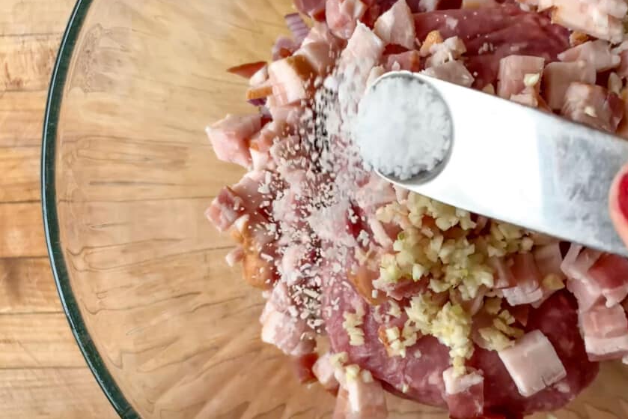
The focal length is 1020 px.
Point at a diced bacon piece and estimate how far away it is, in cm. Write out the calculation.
Location: (284, 325)
Opposite edges: (269, 294), (300, 354)
Apparent size = √((300 − 269)² + (354 − 294)²) = 68 px
Actual size ≈ 1.6 cm
Distance = focal length × actual size / apparent size = 1020 × 1.6 / 68 = 24.0 cm
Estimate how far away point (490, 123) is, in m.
0.19
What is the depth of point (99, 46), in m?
0.24
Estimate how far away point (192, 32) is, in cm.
25.9
